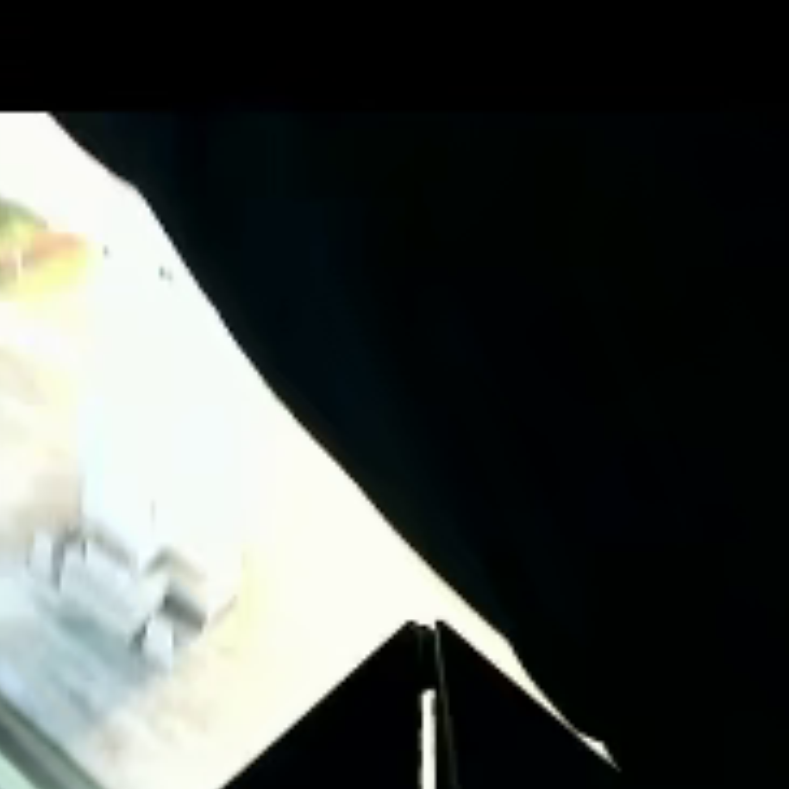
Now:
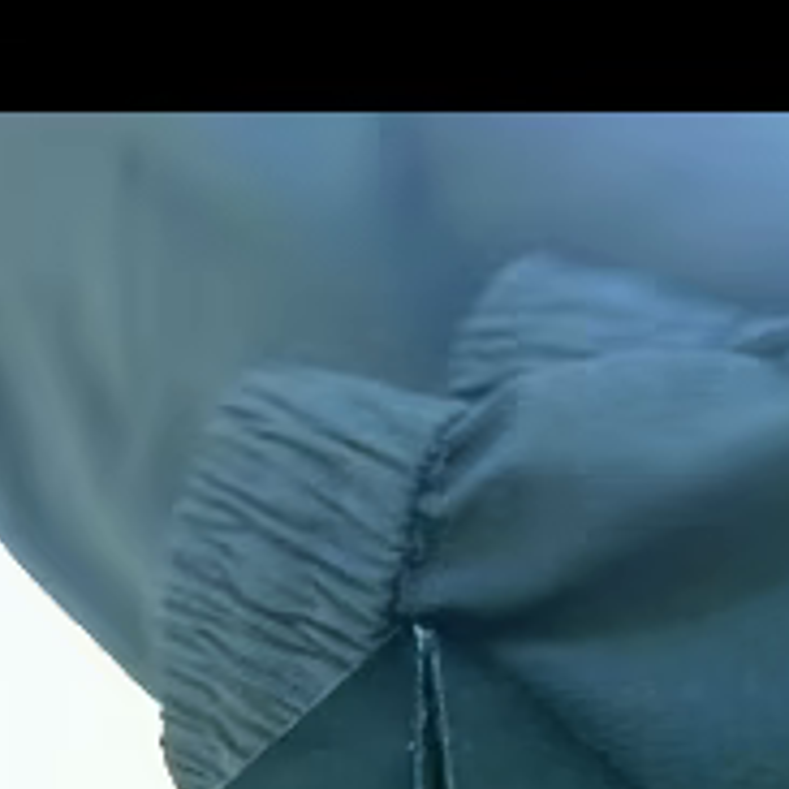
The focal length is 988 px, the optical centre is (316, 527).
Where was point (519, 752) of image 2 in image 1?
on the gripper
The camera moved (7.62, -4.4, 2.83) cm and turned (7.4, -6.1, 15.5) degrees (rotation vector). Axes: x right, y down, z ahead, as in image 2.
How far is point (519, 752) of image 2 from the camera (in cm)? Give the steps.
Same point in image 1: it moves with the camera, so can't triangulate
Depth ≈ 11.6 cm
